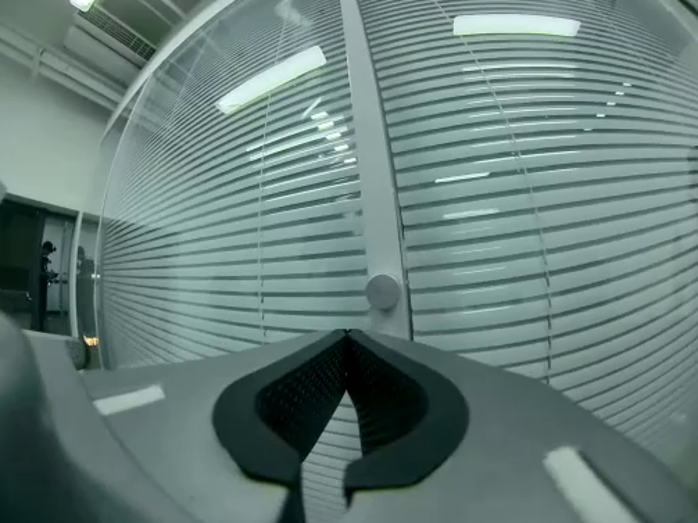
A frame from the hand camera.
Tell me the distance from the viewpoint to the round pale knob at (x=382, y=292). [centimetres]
17.6 cm

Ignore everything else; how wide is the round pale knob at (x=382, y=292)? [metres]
0.030 m

